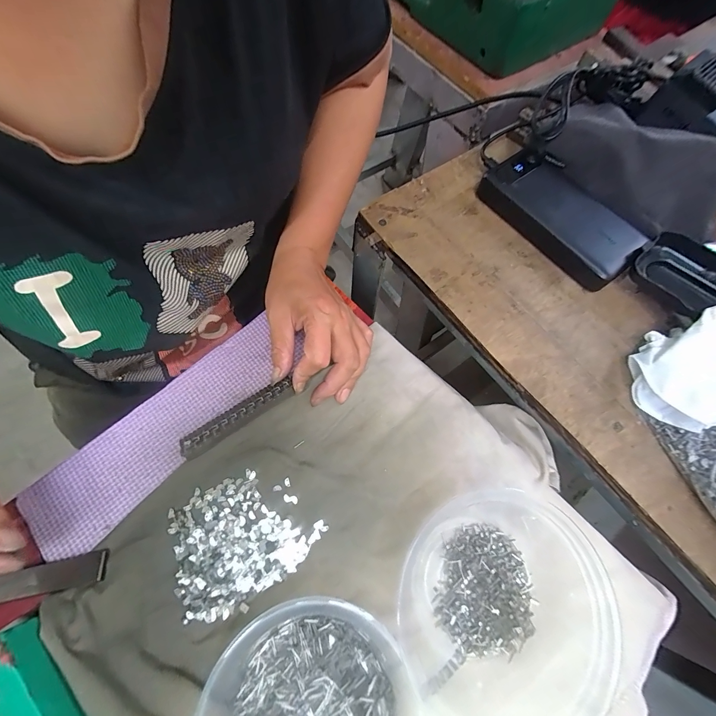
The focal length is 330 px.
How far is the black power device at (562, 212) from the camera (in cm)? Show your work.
Opposite edges: (492, 168), (623, 272)
True size ≈ 16.4 cm
Apparent size = √((623 − 492)² + (272 − 168)²) = 167 px
Depth = focal length × true size ÷ apparent size = 330 × 16.4 ÷ 167 = 32.4 cm
